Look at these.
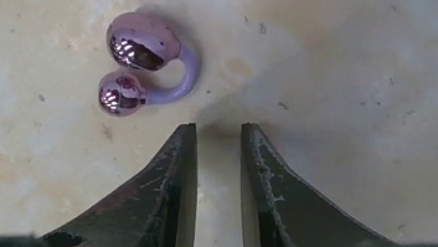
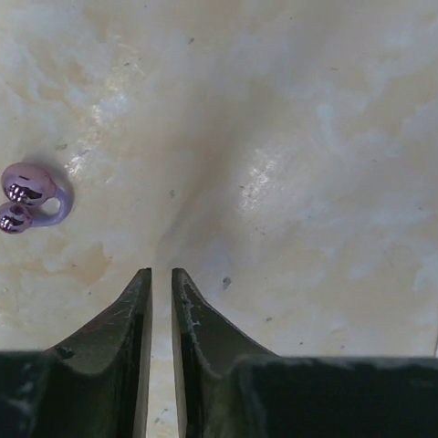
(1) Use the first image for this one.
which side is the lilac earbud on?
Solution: left
